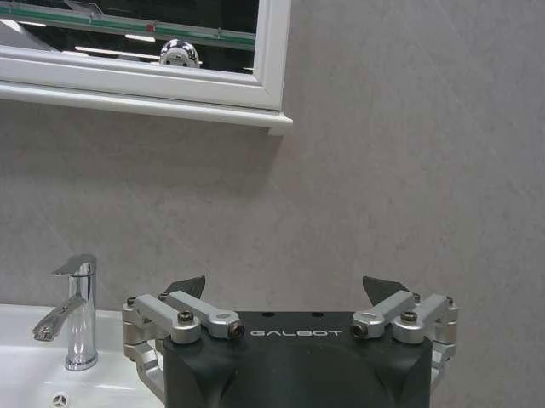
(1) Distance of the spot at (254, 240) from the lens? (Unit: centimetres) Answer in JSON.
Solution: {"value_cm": 63.0}
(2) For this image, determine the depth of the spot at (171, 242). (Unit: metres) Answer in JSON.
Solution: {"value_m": 0.621}
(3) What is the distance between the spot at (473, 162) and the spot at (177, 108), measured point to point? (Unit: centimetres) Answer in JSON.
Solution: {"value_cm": 56.1}
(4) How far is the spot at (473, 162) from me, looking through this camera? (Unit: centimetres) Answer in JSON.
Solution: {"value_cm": 64.1}
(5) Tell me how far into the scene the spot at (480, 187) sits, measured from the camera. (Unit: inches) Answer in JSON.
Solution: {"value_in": 25.5}
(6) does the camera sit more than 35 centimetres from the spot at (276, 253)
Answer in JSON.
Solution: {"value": true}
